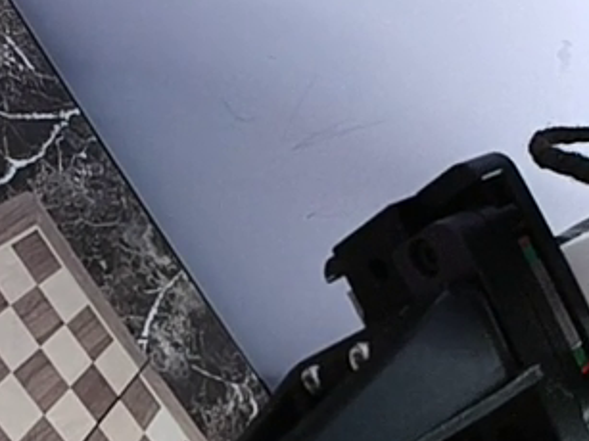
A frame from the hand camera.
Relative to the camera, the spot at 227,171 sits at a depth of 64.0 centimeters.
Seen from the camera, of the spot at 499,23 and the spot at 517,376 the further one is the spot at 499,23.
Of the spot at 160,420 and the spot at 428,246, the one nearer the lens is the spot at 428,246.
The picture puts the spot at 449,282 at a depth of 12.0 centimeters.
